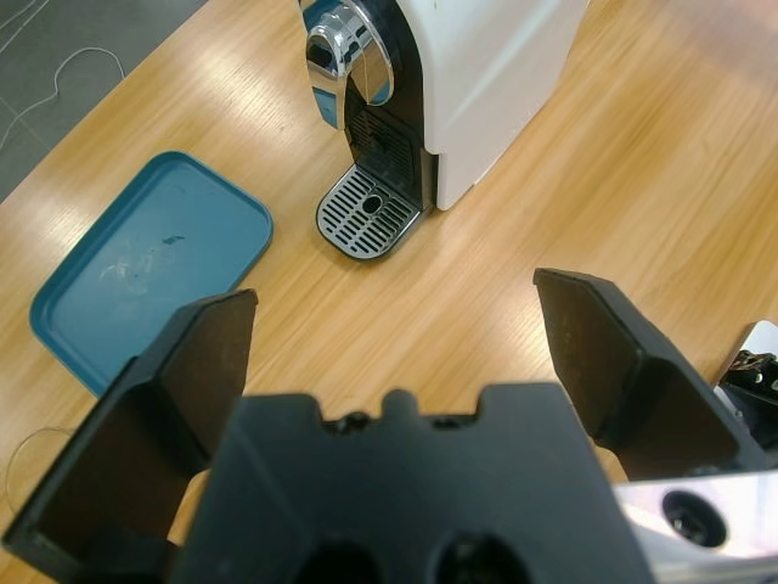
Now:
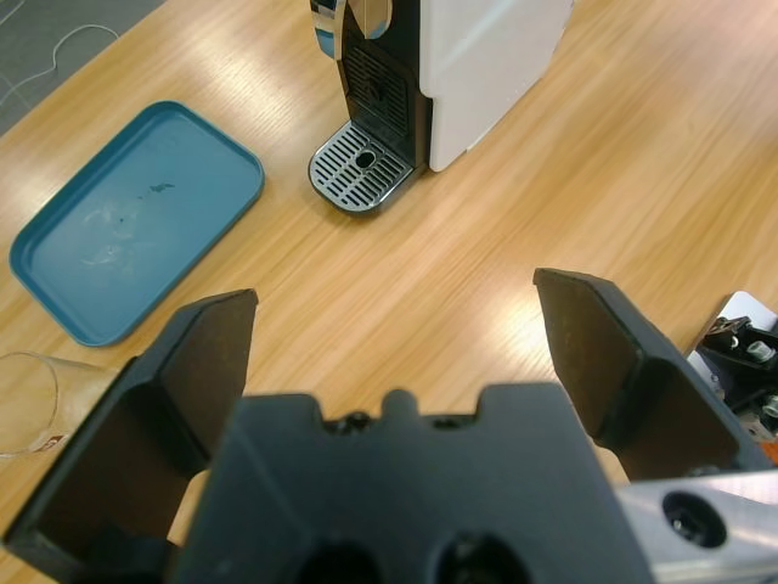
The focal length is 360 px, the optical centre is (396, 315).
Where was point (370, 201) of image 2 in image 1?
[379, 247]
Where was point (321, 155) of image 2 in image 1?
[328, 202]
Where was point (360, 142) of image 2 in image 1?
[366, 187]
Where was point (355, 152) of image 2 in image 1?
[362, 197]
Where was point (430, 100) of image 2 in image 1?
[436, 155]
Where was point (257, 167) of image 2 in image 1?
[264, 215]
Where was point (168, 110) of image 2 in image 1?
[173, 160]
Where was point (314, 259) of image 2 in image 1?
[326, 306]
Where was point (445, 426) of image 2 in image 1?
on the gripper
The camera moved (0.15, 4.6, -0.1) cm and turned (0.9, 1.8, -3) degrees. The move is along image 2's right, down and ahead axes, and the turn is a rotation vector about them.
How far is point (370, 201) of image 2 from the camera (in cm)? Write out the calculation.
Match in image 1: (379, 247)
Lens distortion: small
Corrected for the turn = (379, 247) rotated by (-0.9, -1.8, 3) degrees = (371, 252)
Parallax in y = 252 - 201 = 51 px
Pixels from centre = 252 - 315 = -63 px
Depth = (focal length * move down - pixels from centre * move ahead) / parallax = (360 * 4.6 - (-63) * (-0.1)) / 51 = (1656 - 6.3) / 51 = 1649.7 / 51 = 32.3 cm
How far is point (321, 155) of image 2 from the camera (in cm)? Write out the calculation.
Match in image 1: (328, 202)
Lens distortion: small
Corrected for the turn = (328, 202) rotated by (-0.9, -1.8, 3) degrees = (322, 204)
Parallax in y = 204 - 155 = 49 px
Pixels from centre = 204 - 315 = -111 px
Depth = (focal length * move down - pixels from centre * move ahead) / parallax = (360 * 4.6 - (-111) * (-0.1)) / 49 = (1656 - 11.1) / 49 = 1644.9 / 49 = 33.6 cm
